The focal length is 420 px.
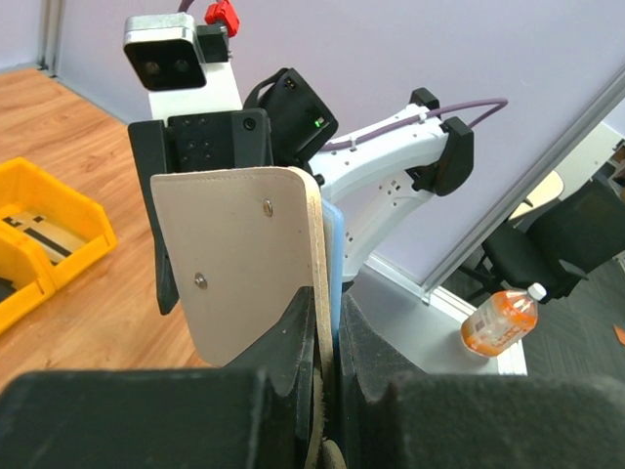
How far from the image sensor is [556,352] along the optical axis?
111.54 inches

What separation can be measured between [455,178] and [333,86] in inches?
15.51

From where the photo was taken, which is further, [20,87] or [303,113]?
[20,87]

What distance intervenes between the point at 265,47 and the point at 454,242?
1.890ft

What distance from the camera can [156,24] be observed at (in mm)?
251

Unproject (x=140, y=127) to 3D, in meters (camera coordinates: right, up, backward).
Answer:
(-0.105, 0.065, -0.261)

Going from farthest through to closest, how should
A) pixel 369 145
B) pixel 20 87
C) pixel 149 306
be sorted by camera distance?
pixel 20 87
pixel 149 306
pixel 369 145

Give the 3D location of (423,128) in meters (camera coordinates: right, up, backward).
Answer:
(0.128, 0.122, -0.481)

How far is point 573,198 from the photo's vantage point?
248.7cm

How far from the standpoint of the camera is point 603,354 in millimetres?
3105

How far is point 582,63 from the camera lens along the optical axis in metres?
0.697

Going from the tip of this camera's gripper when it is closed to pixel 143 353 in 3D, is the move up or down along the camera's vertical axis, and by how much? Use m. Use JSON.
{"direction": "down", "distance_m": 0.144}

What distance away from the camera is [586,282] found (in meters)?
3.975

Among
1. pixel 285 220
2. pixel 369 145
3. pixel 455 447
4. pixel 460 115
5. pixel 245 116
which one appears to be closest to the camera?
pixel 455 447

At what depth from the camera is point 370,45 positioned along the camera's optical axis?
78.1 centimetres

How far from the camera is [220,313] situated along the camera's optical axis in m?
0.201

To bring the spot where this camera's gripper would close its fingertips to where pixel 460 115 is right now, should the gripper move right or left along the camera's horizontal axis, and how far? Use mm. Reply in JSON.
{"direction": "right", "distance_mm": 273}

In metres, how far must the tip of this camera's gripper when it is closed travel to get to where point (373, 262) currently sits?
0.853

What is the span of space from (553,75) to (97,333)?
32.93 inches

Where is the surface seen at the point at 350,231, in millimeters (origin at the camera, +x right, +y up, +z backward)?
(57, 5, -640)

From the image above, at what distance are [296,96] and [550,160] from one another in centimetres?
63.8

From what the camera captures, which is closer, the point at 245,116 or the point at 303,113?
the point at 245,116

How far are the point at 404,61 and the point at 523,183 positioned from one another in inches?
13.06

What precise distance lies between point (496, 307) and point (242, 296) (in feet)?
2.661

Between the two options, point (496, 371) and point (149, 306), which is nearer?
point (149, 306)

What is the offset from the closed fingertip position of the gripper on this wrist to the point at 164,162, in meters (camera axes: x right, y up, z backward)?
(-0.096, 0.064, -0.112)

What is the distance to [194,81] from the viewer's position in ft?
0.899
